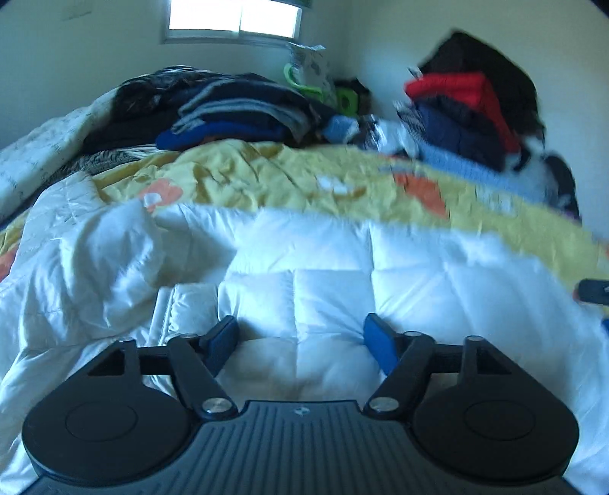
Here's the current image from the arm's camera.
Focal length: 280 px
### Any idea how far point 343,189 is from the white quilted comforter at 324,281? Give it in mm. Reply in plain English.
Straight-line distance, point 343,189 to the white quilted comforter at 324,281: 234 mm.

### Any idea how far point 467,140 is from point 122,107? Give it in mm. Tell me briefly.
Straight-line distance, point 467,140 to point 122,107: 1368 mm.

### Any idea how far point 288,277 is from point 312,221? Give it in mm. Tell me briefly.
Straight-line distance, point 288,277 to point 312,221: 52 mm.

### Any idea how far point 452,39 is from point 189,163? Give it in mm. Tell me briefly.
Straight-line distance, point 452,39 to point 189,163: 1667 mm.

### I want to know how far point 189,163 is from the camera. Give it in mm. Answer in a sentence.
In this image, the depth of point 189,163 is roughly 341 mm.

